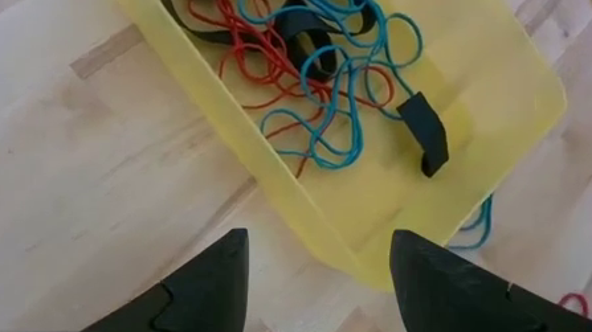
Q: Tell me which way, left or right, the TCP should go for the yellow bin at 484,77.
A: Right.
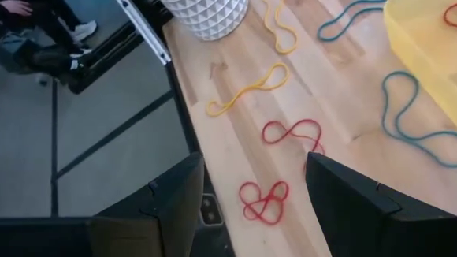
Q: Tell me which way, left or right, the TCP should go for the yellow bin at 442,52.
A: Right.
